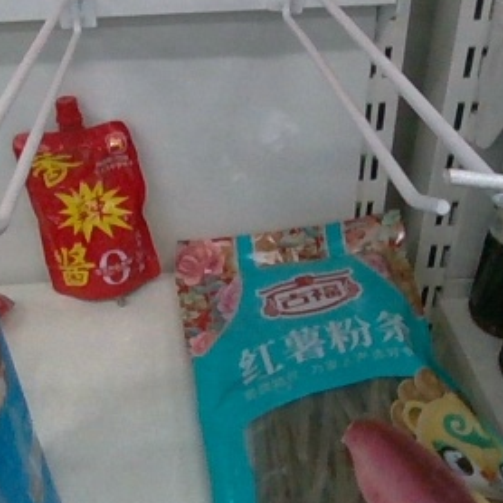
Q1. If the camera pans steadily, which direction, left or right, keeps the red pouch in view the longest?
A1. left

Q2. In a horizontally flipped print of this photo, which half, left or right, should you tell a friend to check for the red pouch?
A2. right

